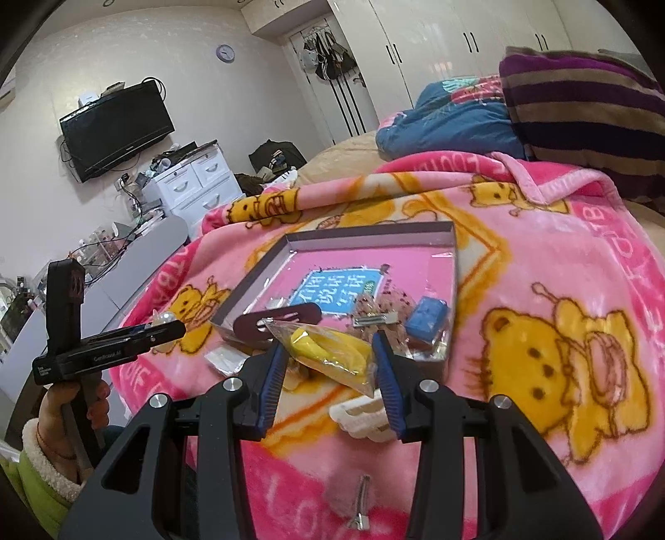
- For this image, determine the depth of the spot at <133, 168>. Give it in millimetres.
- Maybe 1170 mm.
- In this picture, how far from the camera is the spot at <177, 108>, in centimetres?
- Around 139.6 cm.
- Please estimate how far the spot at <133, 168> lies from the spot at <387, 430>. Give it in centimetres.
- 184.6 cm or so.
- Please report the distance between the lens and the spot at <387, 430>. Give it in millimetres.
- About 173 mm.
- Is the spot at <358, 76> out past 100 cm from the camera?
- yes
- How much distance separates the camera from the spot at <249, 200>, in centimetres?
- Approximately 61.7 cm.
